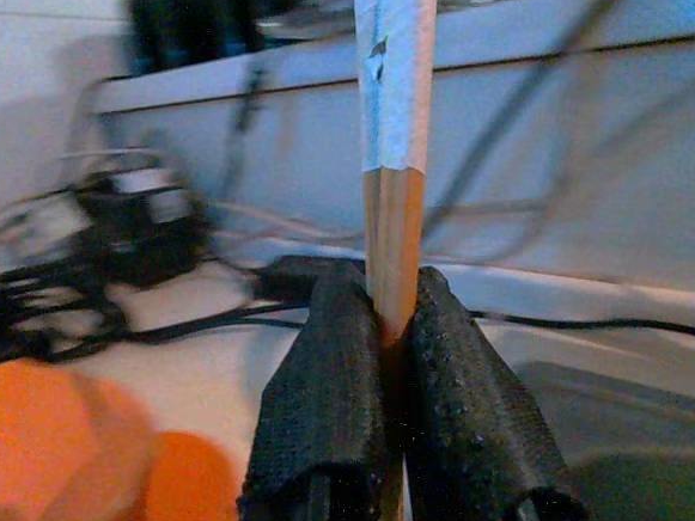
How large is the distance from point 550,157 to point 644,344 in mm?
145

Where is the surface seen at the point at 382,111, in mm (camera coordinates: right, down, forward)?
(5, -24, 77)

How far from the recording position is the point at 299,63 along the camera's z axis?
1.370 feet

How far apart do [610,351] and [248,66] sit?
1.283 feet

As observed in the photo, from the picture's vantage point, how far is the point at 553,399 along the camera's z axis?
299mm

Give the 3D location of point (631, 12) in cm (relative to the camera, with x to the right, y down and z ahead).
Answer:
(15.3, -13.4, 25.5)

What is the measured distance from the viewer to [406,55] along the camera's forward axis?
0.246 ft

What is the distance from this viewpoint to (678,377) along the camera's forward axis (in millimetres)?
299

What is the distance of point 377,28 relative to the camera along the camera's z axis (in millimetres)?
77

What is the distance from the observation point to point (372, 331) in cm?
7.4

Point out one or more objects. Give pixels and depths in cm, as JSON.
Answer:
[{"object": "chopsticks", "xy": [394, 148], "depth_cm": 7.6}]

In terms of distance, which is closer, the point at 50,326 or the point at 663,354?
the point at 663,354

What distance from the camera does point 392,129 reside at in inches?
2.99

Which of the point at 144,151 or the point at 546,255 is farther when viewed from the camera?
the point at 144,151

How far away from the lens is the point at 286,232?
518 mm

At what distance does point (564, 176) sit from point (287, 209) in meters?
0.281

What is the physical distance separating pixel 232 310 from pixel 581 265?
0.305m

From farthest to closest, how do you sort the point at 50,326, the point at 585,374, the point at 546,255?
the point at 50,326 > the point at 546,255 > the point at 585,374
